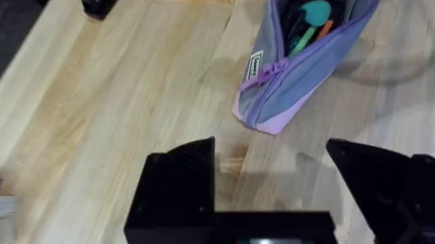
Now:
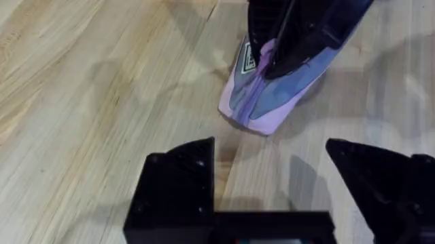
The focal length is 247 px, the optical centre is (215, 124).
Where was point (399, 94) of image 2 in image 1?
[414, 88]
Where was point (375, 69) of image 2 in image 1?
[389, 64]
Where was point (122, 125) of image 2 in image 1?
[156, 129]
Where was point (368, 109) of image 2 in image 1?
[377, 106]
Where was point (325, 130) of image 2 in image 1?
[331, 129]
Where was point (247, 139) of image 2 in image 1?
[257, 138]
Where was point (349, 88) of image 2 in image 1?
[358, 86]
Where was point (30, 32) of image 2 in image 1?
[86, 58]
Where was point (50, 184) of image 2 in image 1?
[108, 175]
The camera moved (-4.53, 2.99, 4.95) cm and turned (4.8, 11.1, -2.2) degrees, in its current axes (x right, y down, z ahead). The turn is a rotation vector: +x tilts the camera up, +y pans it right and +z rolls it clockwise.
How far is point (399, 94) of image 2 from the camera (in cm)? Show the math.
In image 1: (414, 88)
Lens distortion: small
With the camera's turn undone = (414, 88) rotated by (-4.8, -11.1, 2.2) degrees = (345, 118)
Parallax in x = 345 - 399 = -54 px
Pixels from centre = 345 - 215 = 130 px
Depth = (focal length * move right - pixels from centre * move ahead) / parallax = (247 * (-4.53) - 130 * 4.95) / (-54) = (-1118.91 - 643.5) / (-54) = -1762.41 / (-54) = 32.6 cm
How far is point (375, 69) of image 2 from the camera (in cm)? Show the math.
In image 1: (389, 64)
Lens distortion: small
With the camera's turn undone = (389, 64) rotated by (-4.8, -11.1, 2.2) degrees = (325, 96)
Parallax in x = 325 - 375 = -50 px
Pixels from centre = 325 - 215 = 110 px
Depth = (focal length * move right - pixels from centre * move ahead) / parallax = (247 * (-4.53) - 110 * 4.95) / (-50) = (-1118.91 - 544.5) / (-50) = -1663.41 / (-50) = 33.3 cm
